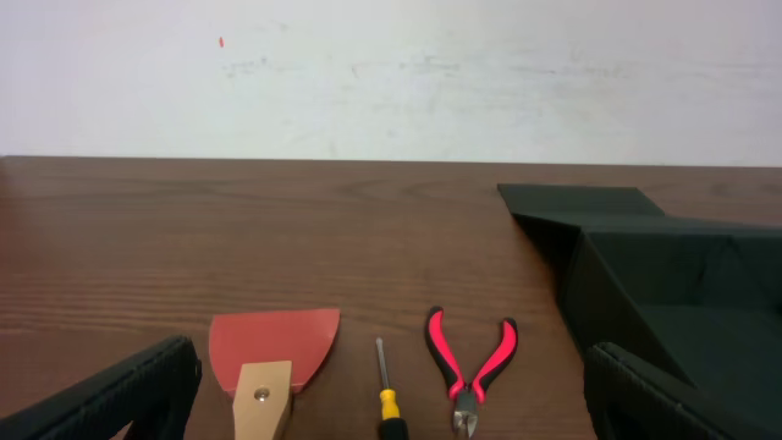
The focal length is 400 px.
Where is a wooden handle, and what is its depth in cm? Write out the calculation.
Position in the image: (262, 397)
Edge pixels: (233, 400), (290, 400)
Apparent size = 290 - 233 = 57 px
Actual size ≈ 3.5 cm
Distance from the camera = focal length · actual size / apparent size = 400 · 3.5 / 57 = 24.6 cm
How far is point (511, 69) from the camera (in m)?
0.60
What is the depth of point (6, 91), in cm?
59.8
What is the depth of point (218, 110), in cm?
62.1
